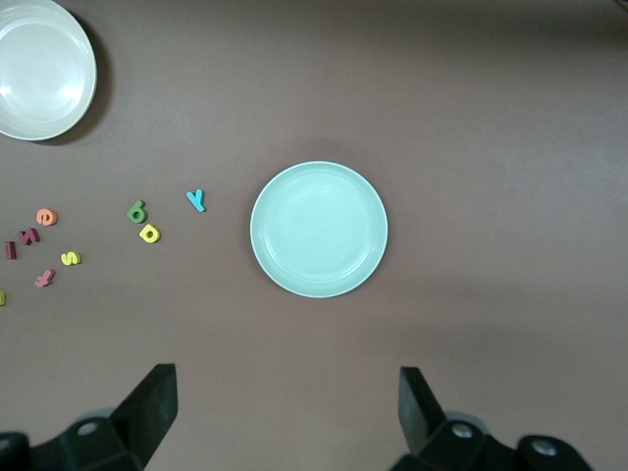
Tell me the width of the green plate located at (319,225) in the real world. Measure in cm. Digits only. 19.9
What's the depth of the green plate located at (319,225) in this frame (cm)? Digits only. 57.0
